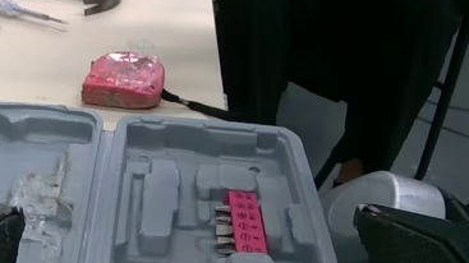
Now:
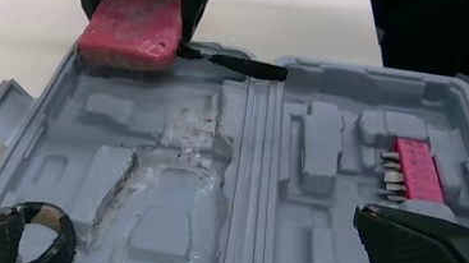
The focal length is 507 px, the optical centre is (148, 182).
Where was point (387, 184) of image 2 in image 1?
[219, 237]
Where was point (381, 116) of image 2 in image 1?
[215, 170]
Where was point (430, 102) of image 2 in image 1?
[263, 151]
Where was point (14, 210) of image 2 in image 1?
on the gripper
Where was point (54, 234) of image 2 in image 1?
out of view
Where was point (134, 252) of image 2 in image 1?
out of view
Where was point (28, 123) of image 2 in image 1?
out of view
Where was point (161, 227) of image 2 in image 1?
out of view
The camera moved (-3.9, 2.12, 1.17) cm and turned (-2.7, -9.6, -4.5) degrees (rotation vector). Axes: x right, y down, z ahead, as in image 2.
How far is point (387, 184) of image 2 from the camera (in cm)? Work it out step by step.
In image 1: (219, 237)
Lens distortion: small
With the camera's turn undone = (219, 237) rotated by (2.7, 9.6, 4.5) degrees = (304, 224)
Disparity in x = 304 − 387 = -83 px
Pixels from centre = 304 − 148 = 156 px
Depth = (focal length × move right − pixels from centre × move ahead) ÷ disparity = (507 × (-3.9) − 156 × 1.17) ÷ (-83) = (-1977.3 − 182.52) ÷ (-83) = -2159.82 ÷ (-83) = 26.0 cm
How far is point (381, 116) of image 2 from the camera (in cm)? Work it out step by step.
In image 1: (215, 170)
Lens distortion: small
With the camera's turn undone = (215, 170) rotated by (2.7, 9.6, 4.5) degrees = (306, 154)
Disparity in x = 306 − 381 = -75 px
Pixels from centre = 306 − 148 = 158 px
Depth = (focal length × move right − pixels from centre × move ahead) ÷ disparity = (507 × (-3.9) − 158 × 1.17) ÷ (-75) = (-1977.3 − 184.86) ÷ (-75) = -2162.16 ÷ (-75) = 28.8 cm
